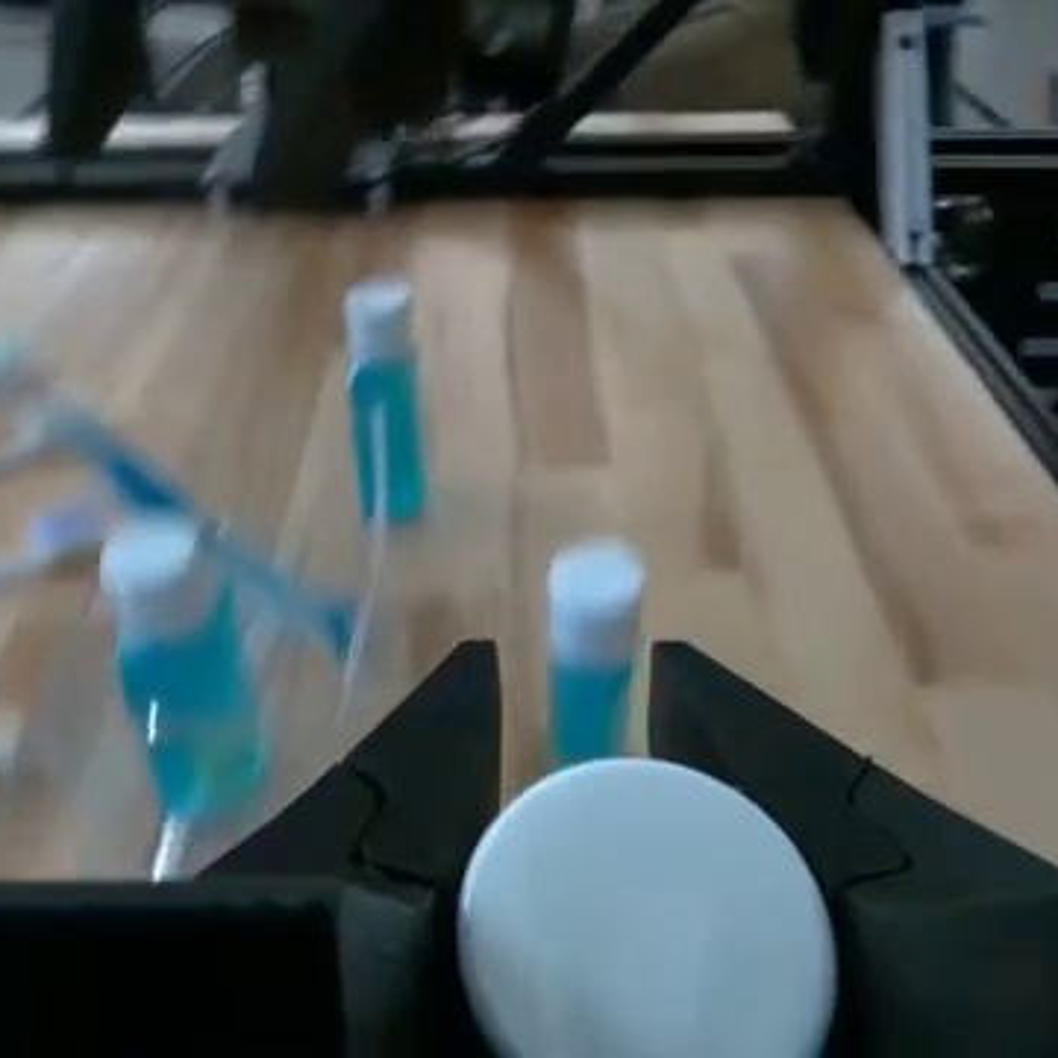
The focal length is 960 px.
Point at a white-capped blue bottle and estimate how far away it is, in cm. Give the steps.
Position in the image: (389, 401)
Edges: (349, 403), (420, 397)
Size in pixels = √((420 - 349)² + (403 - 397)²) = 71 px
Actual size ≈ 2.9 cm
Depth = focal length · actual size / size in pixels = 960 · 2.9 / 71 = 39.2 cm
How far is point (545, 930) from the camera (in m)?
0.061
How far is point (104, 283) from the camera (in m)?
0.647
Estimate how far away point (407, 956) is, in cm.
5.2
